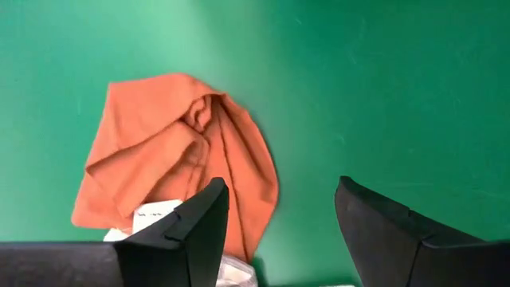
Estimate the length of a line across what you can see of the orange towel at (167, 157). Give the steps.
Real size ≈ 18.1 cm
Edge pixels: (94, 142), (276, 180)
Apparent size = √((276 - 94)² + (180 - 142)²) = 186 px
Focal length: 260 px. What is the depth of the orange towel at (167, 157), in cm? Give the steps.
Depth = focal length × real size / apparent size = 260 × 18.1 / 186 = 25.3 cm
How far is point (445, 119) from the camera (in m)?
0.23
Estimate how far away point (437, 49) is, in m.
0.25
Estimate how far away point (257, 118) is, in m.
0.26
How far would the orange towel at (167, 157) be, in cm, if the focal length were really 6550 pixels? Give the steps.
Depth = focal length × real size / apparent size = 6550 × 18.1 / 186 = 637.4 cm
